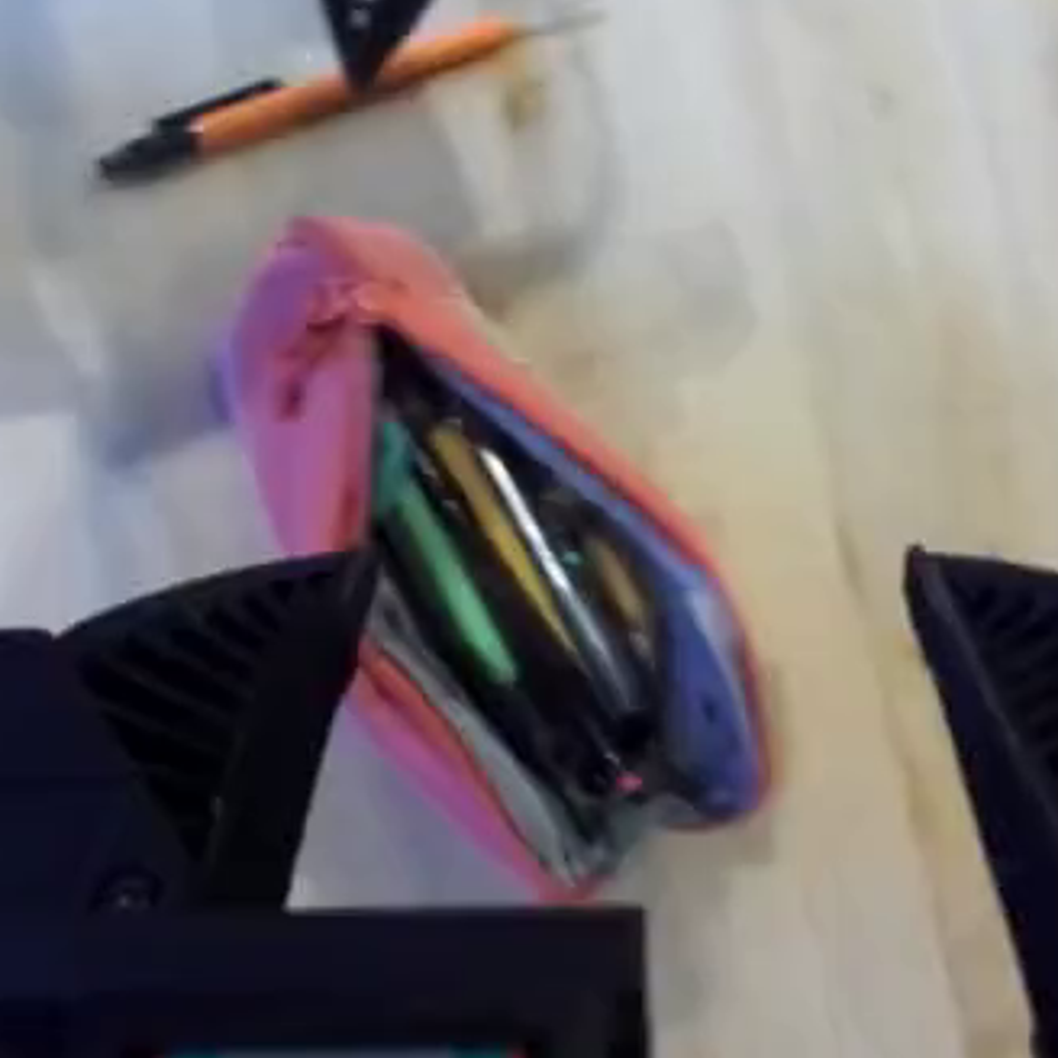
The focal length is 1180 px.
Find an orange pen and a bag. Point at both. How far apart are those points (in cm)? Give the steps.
Orange pen: pixel (269, 111), depth ≈ 39.3 cm
Bag: pixel (556, 695), depth ≈ 37.2 cm
Difference across the image ≈ 21.4 cm
Depth difference = 39.3 − 37.2 = 2.1 cm
Total distance = √(difference across the image² + depth difference²) = √(21.4² + 2.1²) = 21.5 cm
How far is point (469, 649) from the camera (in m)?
0.37
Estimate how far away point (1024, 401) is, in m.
0.46
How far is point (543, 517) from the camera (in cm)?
37.6
